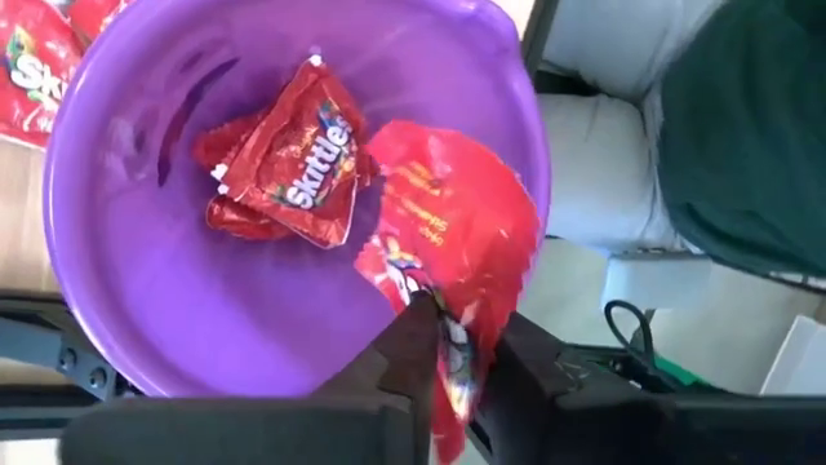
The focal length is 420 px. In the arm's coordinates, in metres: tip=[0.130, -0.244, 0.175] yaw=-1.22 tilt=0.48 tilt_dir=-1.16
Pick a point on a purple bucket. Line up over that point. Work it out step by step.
Purple bucket: pixel (155, 310)
Spot straight below the gripper: (330, 210)
Gap right in the image ~ -0.075 m
Gap up in the image ~ -0.015 m
Image right, in the arm's axes = (cos(yaw), sin(yaw)) = (cos(-1.22), sin(-1.22)) = (0.344, -0.939)
Image up, in the arm's axes = (-sin(yaw), cos(yaw)) = (0.939, 0.344)
Move = gap right * image right + gap up * image up = -0.075 * (0.344, -0.939) + (-0.015) * (0.939, 0.344) = (-0.040, 0.065) m
New position = tip + move = (0.130, -0.244) + (-0.040, 0.065) = (0.090, -0.179) m
Distance to move = sqrt((-0.040)**2 + 0.065**2) = 0.076 m
Lined up to begin with (within 0.02 m)? 0.076 >= 0.02, so no
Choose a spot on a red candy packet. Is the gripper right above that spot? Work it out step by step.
Red candy packet: pixel (452, 252)
Spot straight below the gripper: (330, 210)
Gap right in the image ~ -0.009 m, ignoring height (the point only appears right of the landing spot because of the viewpoint)
Gap up in the image ~ 0.020 m, ignoring height (the point only appears below the landing spot because of the viewpoint)
Image right, in the arm's axes = (cos(yaw), sin(yaw)) = (cos(-1.22), sin(-1.22)) = (0.344, -0.939)
Image up, in the arm's axes = (-sin(yaw), cos(yaw)) = (0.939, 0.344)
Move = gap right * image right + gap up * image up = -0.009 * (0.344, -0.939) + 0.020 * (0.939, 0.344) = (0.016, 0.015) m
New position = tip + move = (0.130, -0.244) + (0.016, 0.015) = (0.146, -0.229) m
Distance to move = sqrt(0.016**2 + 0.015**2) = 0.022 m
Lined up (within 0.02 m)? 0.022 >= 0.02, so no
